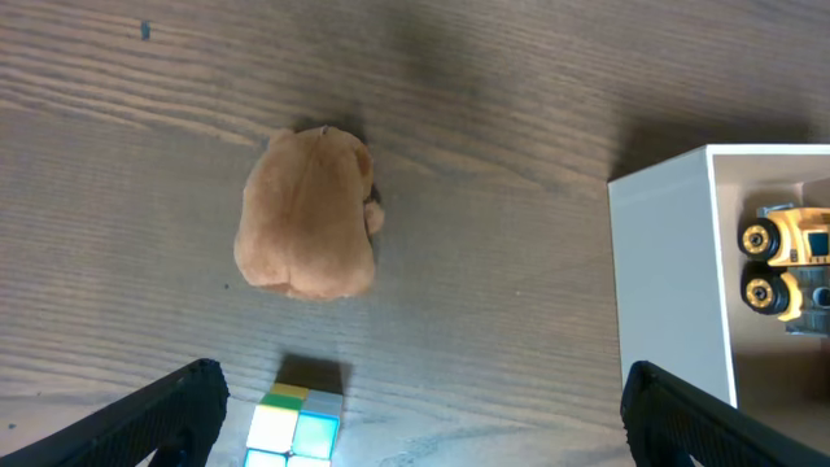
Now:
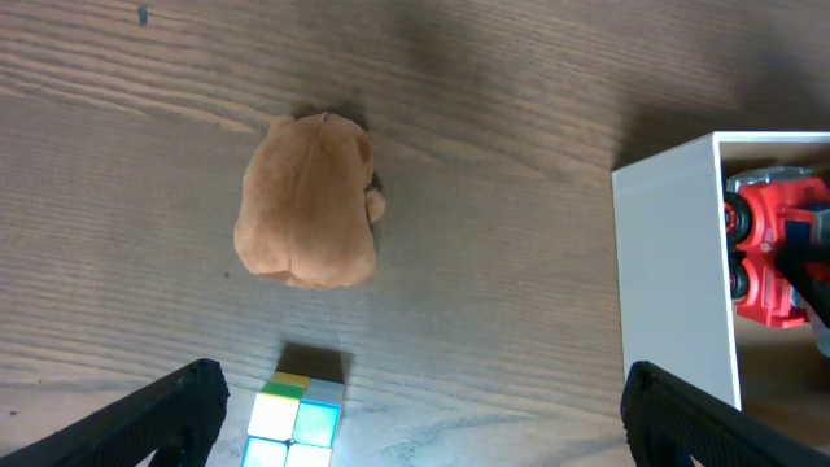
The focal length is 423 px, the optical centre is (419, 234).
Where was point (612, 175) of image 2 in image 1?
[609, 186]
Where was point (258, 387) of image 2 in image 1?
[257, 398]
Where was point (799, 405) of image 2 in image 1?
[798, 415]
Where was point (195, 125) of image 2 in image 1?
[195, 137]
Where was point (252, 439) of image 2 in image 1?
[251, 451]
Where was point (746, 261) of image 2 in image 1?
moved
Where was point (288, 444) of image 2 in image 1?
[287, 456]
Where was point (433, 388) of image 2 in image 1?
[432, 399]
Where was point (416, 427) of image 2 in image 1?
[415, 438]
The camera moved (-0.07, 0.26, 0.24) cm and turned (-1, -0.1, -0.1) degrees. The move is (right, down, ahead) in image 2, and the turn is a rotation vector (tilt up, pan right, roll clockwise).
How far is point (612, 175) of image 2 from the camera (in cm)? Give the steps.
Match in image 1: (609, 186)
Lens distortion: small
With the camera's turn undone = (609, 186) rotated by (1, 0.1, 0.1) degrees = (610, 179)
Disparity in y = 179 - 175 = 4 px, too small to triangulate
Depth ≈ 33.9 cm
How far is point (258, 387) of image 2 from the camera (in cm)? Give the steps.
Match in image 1: (257, 398)
Lens distortion: small
With the camera's turn undone = (257, 398) rotated by (1, 0.1, 0.1) degrees = (259, 389)
Disparity in y = 389 - 387 = 2 px, too small to triangulate
Depth ≈ 29.5 cm
